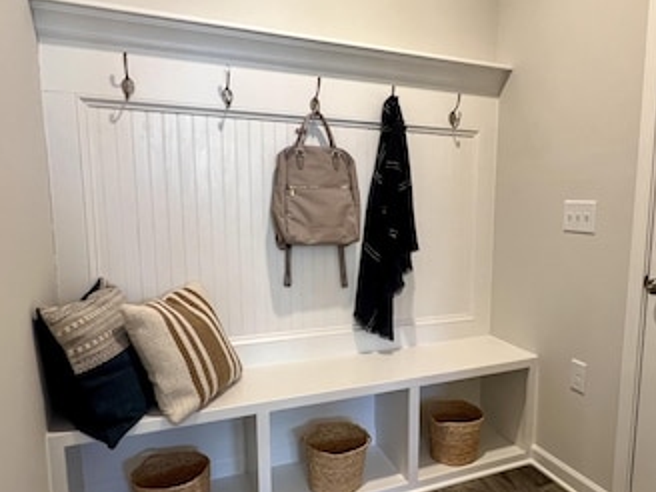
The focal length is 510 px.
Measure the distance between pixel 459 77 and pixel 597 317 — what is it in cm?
121

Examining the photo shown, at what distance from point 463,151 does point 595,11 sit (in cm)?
78

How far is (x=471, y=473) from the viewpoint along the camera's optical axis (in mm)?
2060

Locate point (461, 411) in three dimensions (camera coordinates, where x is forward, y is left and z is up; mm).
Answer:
(2280, -636, -775)

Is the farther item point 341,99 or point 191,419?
point 341,99

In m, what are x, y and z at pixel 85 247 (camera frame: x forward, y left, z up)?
(1.95, 0.81, -0.01)

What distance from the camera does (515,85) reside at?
221 centimetres

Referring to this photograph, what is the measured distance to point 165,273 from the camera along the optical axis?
2039 mm

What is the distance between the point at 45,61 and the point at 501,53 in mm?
1796

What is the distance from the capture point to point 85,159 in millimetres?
1925

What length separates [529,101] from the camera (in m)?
2.11

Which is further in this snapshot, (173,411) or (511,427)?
(511,427)

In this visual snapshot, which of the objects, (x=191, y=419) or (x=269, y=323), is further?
(x=269, y=323)

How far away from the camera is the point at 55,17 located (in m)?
1.82

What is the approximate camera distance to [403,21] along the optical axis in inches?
88.4

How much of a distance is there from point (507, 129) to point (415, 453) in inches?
58.4

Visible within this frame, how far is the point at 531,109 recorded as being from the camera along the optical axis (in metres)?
2.10

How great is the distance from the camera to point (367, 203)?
7.30 feet

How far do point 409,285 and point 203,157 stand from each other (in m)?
1.02

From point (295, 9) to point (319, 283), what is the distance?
110 cm

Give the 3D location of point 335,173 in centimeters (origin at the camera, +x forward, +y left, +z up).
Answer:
(212, -5, 29)
